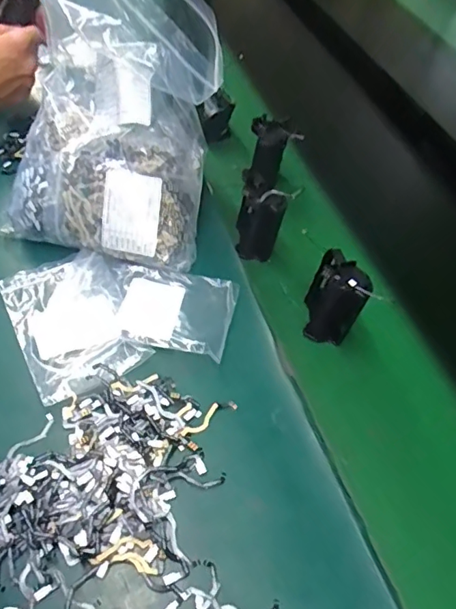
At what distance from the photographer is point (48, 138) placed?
0.473m

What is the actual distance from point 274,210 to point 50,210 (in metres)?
0.204

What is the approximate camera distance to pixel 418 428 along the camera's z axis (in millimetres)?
436

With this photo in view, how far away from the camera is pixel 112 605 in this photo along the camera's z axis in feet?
1.011

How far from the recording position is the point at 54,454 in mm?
362

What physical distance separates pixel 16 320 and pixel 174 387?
15.5 cm

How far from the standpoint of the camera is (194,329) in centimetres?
43.9

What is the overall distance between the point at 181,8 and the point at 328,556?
0.432m

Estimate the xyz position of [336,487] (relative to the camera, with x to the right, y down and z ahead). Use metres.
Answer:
(0.076, 0.129, 0.364)

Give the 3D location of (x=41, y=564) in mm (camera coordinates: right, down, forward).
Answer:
(-119, 167, 317)

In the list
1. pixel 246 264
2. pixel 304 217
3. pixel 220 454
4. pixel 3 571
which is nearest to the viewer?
pixel 3 571

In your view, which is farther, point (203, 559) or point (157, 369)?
point (157, 369)

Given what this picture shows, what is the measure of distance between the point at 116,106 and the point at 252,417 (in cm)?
28.3

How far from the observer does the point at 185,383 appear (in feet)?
1.345

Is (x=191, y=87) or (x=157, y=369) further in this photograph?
(x=191, y=87)

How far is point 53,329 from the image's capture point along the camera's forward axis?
1.428 feet

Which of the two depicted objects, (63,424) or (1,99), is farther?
(1,99)

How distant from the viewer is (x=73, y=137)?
472 millimetres

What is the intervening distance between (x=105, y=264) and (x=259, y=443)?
22.1cm

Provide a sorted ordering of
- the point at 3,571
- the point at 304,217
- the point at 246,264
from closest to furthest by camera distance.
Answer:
the point at 3,571, the point at 246,264, the point at 304,217

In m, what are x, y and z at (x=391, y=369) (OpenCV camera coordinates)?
(0.144, 0.058, 0.468)

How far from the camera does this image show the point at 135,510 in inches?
13.44

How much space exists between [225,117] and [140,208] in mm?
229
